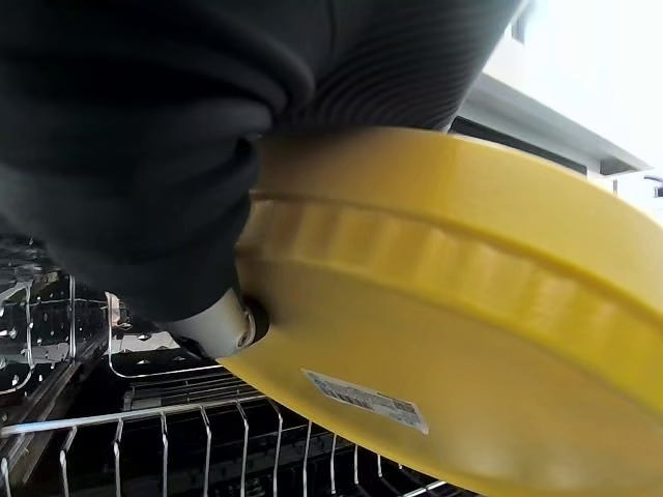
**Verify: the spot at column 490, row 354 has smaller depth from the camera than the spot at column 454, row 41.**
no

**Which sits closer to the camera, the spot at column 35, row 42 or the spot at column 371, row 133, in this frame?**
the spot at column 35, row 42

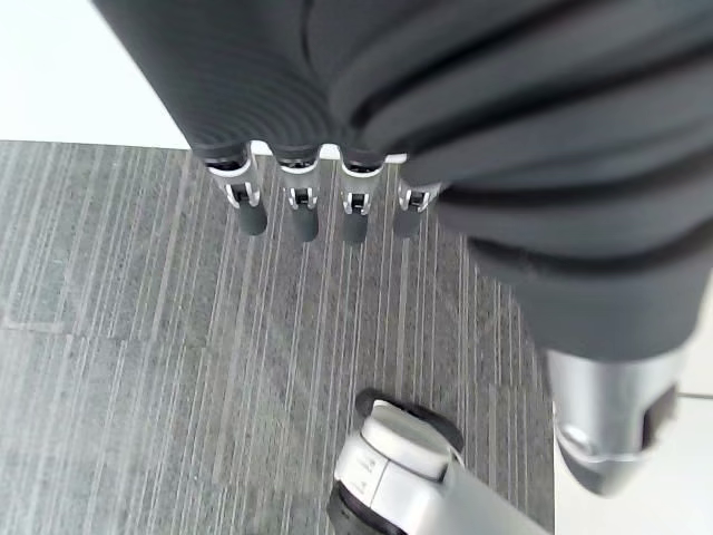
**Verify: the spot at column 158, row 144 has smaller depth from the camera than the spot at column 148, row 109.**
no

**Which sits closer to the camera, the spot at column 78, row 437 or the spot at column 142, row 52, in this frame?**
the spot at column 142, row 52

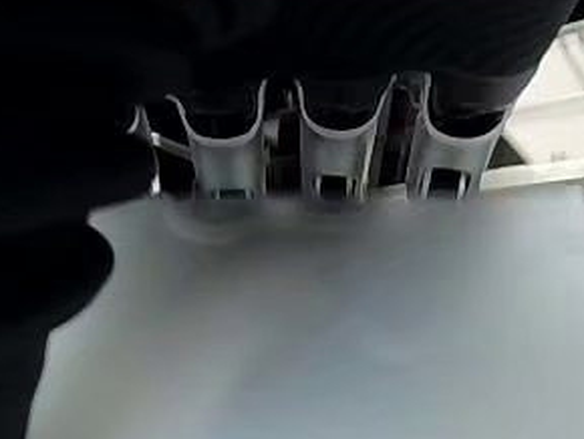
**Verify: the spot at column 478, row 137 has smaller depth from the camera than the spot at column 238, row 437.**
no

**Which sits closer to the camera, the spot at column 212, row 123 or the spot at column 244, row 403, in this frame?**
the spot at column 244, row 403

